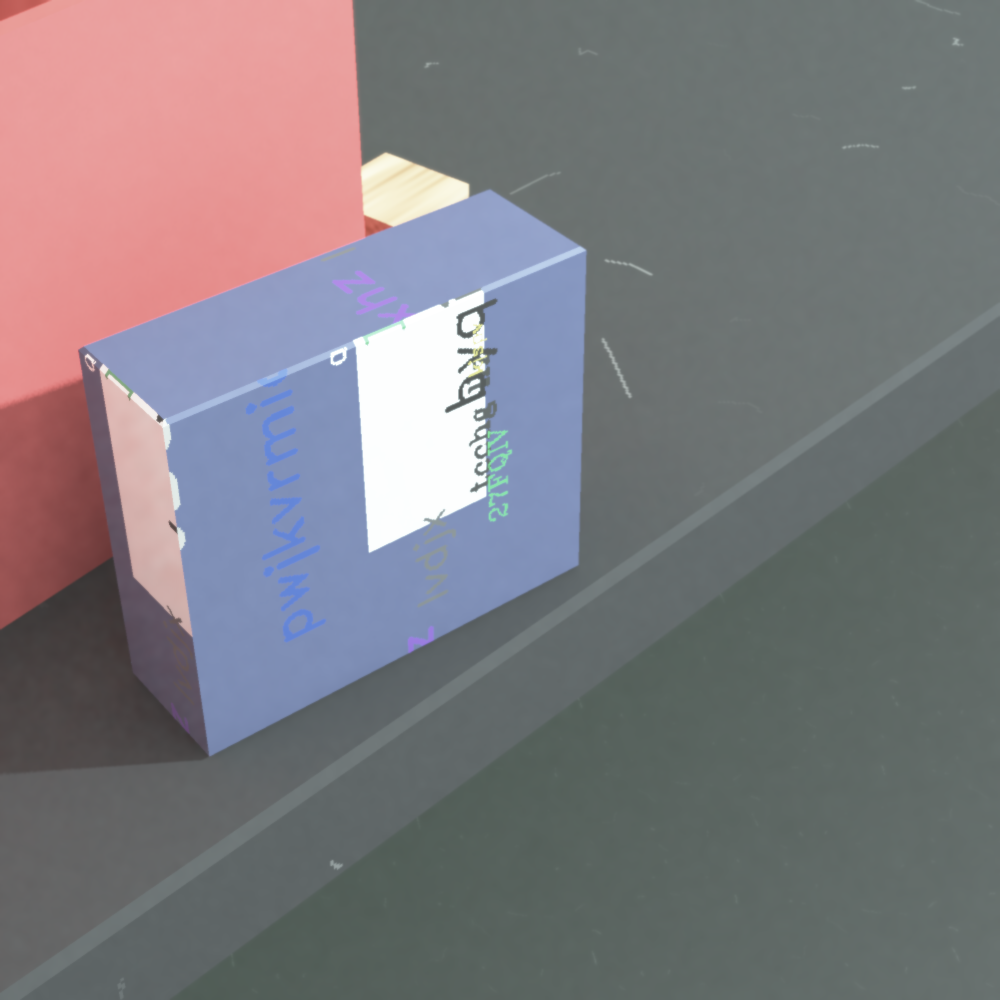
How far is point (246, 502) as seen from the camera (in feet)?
1.090

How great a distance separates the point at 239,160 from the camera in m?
0.388

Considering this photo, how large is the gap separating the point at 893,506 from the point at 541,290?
50.34 inches

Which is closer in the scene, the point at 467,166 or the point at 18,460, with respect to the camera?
the point at 18,460

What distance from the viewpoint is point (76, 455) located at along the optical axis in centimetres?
38.6

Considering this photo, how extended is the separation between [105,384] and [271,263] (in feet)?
0.298

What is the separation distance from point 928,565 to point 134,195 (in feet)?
4.059

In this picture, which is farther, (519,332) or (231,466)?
(519,332)

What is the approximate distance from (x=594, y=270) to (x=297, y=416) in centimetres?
18.3

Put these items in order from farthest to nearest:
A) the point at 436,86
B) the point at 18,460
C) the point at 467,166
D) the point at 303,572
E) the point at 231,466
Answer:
the point at 436,86 > the point at 467,166 > the point at 18,460 > the point at 303,572 > the point at 231,466

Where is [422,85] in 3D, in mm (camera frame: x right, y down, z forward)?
(-24, -126, 581)

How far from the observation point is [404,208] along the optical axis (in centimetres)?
46.8

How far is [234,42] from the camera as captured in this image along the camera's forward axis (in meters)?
0.374

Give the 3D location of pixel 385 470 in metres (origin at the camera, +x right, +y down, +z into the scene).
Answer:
(-0.021, -0.005, 0.350)

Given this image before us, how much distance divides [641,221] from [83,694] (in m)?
0.218

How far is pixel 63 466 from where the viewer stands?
38.4 centimetres

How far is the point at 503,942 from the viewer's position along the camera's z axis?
48.68 inches

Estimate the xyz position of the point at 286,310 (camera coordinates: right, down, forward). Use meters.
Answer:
(-0.038, -0.033, 0.338)

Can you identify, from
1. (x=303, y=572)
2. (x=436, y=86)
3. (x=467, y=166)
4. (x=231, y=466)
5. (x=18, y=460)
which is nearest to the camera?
(x=231, y=466)

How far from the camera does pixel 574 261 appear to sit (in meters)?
0.354

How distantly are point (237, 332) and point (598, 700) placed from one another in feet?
3.608

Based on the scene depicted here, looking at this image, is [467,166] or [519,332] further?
[467,166]

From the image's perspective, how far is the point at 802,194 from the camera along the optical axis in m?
0.527
